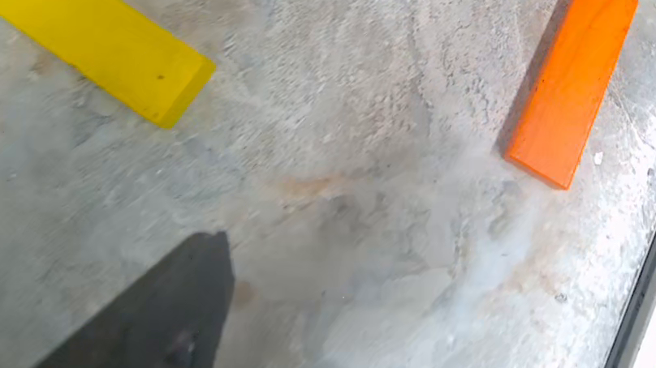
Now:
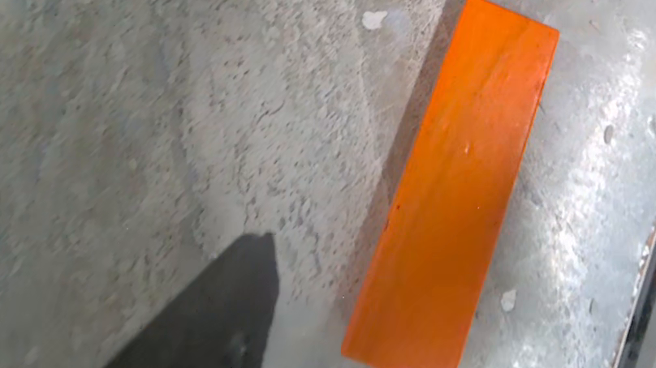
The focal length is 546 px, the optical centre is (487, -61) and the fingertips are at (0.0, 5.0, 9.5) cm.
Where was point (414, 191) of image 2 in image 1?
[551, 76]
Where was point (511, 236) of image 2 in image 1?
[601, 121]
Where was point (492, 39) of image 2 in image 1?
out of view
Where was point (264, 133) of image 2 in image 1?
[459, 38]
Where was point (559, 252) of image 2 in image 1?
[630, 135]
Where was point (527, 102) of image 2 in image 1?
[618, 38]
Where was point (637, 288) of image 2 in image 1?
out of view
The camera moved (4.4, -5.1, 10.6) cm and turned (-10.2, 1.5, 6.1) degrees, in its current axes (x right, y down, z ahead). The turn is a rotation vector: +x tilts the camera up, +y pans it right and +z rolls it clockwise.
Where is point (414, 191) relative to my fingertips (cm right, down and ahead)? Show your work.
Same point in image 1: (551, 76)
Lens distortion: small
Without the rotation = (551, 76) rotated by (10.2, -1.5, -6.1) degrees = (544, -31)
Parallax in y = -31 - 191 = -222 px
Pixels from centre = -31 - (-61) = 30 px
Depth = (focal length * move down - pixels from centre * move ahead) / parallax = (546 * (-5.1) - 30 * 10.6) / (-222) = (-2784.6 - 318) / (-222) = -3102.6 / (-222) = 14.0 cm
Right of the camera: about -1.9 cm
Down from the camera: about 6.0 cm
Offset = (right, down, depth) - fingertips = (-1.9, 6.0, 14.0) - (0.0, 5.0, 9.5) = (-1.9, 1.0, 4.5) cm
Between the fingers? no
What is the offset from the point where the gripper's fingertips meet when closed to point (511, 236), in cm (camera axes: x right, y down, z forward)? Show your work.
Same point in image 1: (601, 121)
Lens distortion: small
Without the rotation = (601, 121) rotated by (10.2, -1.5, -6.1) degrees = (595, 6)
Parallax in y = 6 - 236 = -230 px
Pixels from centre = 6 - (-61) = 67 px
Depth = (focal length * move down - pixels from centre * move ahead) / parallax = (546 * (-5.1) - 67 * 10.6) / (-230) = (-2784.6 - 710.2) / (-230) = -3494.8 / (-230) = 15.2 cm
Right of the camera: about 0.7 cm
Down from the camera: about 7.7 cm
Offset = (right, down, depth) - fingertips = (0.7, 7.7, 15.2) - (0.0, 5.0, 9.5) = (0.7, 2.7, 5.7) cm
Between the fingers? no
